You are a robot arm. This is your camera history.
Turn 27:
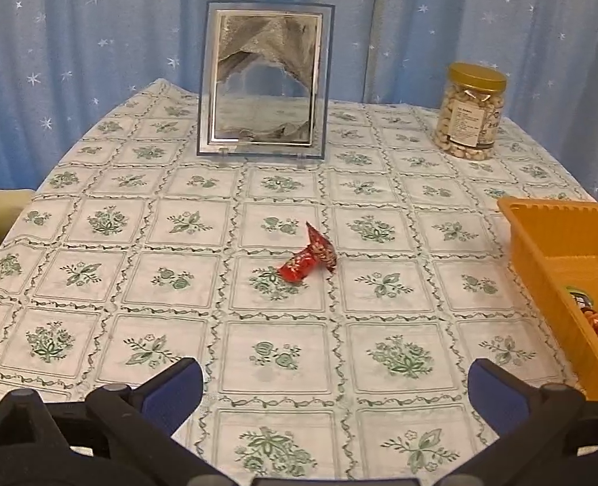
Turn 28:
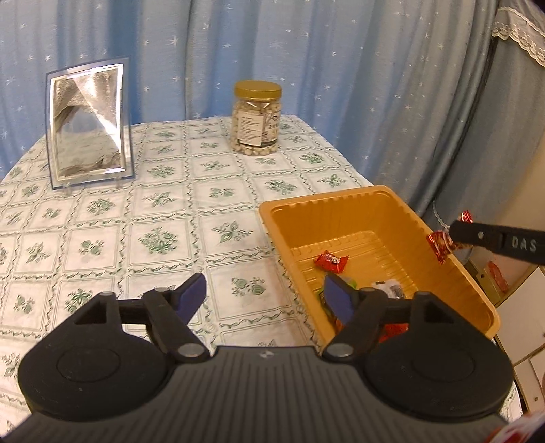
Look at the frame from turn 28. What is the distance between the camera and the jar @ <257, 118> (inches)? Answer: 17.8
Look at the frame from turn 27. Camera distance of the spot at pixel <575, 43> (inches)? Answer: 31.0
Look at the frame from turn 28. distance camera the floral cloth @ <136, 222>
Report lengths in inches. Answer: 12.9
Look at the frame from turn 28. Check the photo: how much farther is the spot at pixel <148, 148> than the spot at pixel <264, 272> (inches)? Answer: 7.6
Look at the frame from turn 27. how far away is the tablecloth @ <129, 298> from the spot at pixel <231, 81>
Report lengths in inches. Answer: 12.6
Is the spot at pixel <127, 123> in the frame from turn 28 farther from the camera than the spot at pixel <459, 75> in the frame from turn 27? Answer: Nope.
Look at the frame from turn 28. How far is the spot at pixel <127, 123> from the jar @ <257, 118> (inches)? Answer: 9.3
